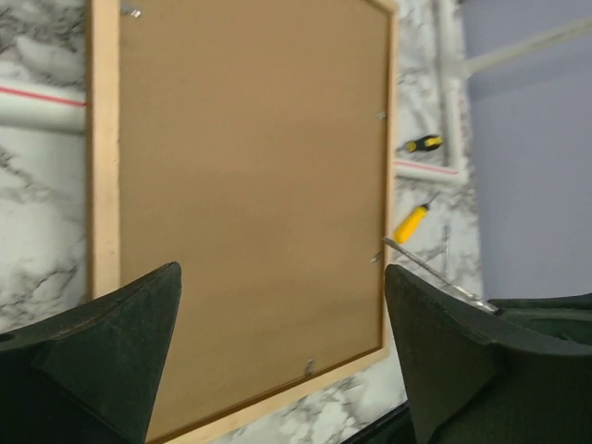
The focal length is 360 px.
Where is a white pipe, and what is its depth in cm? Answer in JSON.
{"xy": [30, 105], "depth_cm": 21.4}
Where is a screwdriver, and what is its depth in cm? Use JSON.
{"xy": [410, 224], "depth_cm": 52.2}
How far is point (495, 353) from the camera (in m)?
0.066
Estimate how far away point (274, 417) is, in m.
0.351
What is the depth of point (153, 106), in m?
0.250
